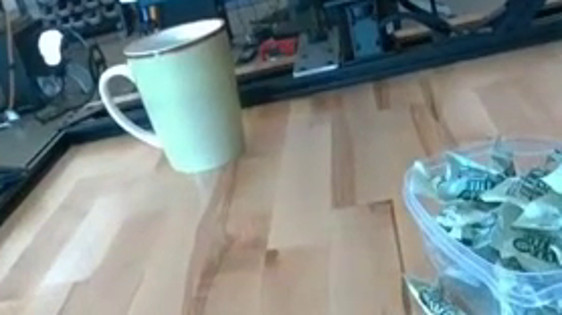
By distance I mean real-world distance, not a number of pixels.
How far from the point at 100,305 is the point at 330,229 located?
132 millimetres

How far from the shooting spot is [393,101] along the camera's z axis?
0.474 meters

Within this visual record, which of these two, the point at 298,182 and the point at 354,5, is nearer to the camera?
the point at 298,182

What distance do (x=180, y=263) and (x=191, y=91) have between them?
0.150 metres

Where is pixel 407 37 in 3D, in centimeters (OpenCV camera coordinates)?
(10.2, -9.7, 57.3)

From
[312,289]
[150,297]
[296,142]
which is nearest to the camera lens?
[312,289]

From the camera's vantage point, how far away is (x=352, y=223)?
0.354m

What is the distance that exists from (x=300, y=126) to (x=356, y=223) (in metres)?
0.141

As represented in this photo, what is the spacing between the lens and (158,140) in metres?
0.505

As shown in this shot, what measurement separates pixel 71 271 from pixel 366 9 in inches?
15.62

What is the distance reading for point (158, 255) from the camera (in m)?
0.373

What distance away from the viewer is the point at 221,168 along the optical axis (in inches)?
17.67

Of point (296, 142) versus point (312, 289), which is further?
point (296, 142)

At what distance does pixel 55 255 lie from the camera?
402 mm

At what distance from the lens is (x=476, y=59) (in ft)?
1.664

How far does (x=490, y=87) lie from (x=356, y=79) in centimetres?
10.1

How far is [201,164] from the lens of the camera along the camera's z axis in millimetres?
471

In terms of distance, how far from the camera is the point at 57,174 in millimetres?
511

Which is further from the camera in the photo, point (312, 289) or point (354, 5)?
point (354, 5)

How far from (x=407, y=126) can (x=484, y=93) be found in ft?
0.193

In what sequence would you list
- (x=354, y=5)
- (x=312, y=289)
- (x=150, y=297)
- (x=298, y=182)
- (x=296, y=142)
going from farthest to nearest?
(x=354, y=5) → (x=296, y=142) → (x=298, y=182) → (x=150, y=297) → (x=312, y=289)

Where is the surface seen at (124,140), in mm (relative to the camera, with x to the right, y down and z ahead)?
(-130, -14, 533)

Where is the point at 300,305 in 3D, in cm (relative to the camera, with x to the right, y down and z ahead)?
(0.9, 7.0, 30.5)
